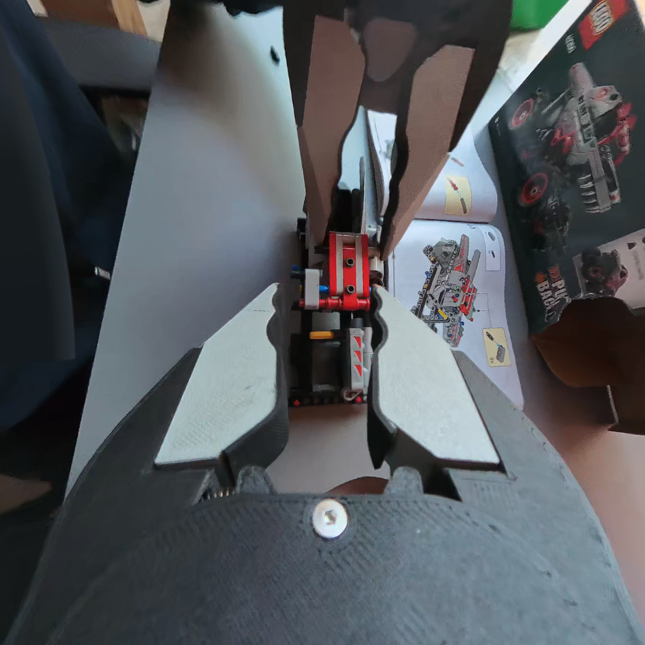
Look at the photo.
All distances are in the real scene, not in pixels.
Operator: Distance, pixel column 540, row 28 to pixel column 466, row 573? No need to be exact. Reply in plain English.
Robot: Somewhere around 0.65 metres.
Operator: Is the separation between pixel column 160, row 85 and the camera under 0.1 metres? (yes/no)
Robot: No
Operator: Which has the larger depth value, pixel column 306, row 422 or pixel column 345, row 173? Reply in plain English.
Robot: Probably pixel column 345, row 173.
